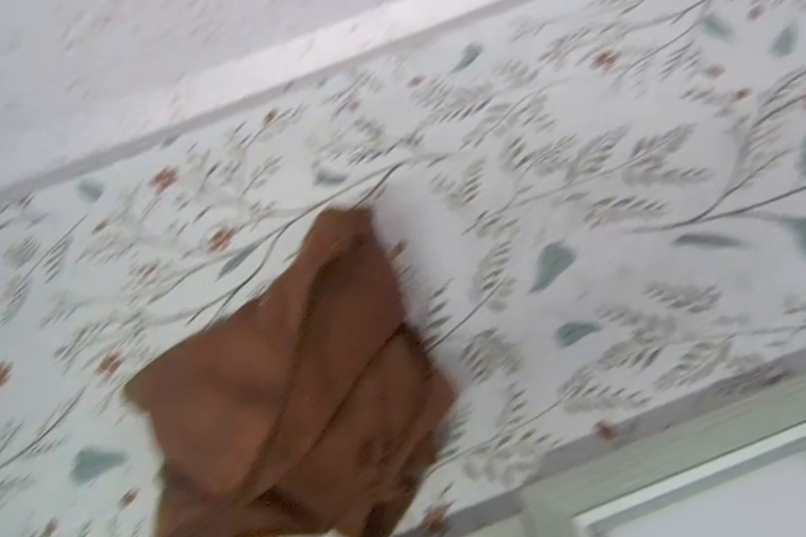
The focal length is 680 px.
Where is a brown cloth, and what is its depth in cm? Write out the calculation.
Pixel: (300, 401)
Endpoints: (162, 467), (421, 344)
Size in pixels = sqrt((421 - 162)^2 + (467 - 344)^2) = 287 px
True size ≈ 13.7 cm
Depth = focal length * true size / size in pixels = 680 * 13.7 / 287 = 32.5 cm
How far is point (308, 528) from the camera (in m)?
0.300
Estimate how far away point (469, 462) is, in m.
0.317
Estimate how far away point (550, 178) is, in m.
0.390
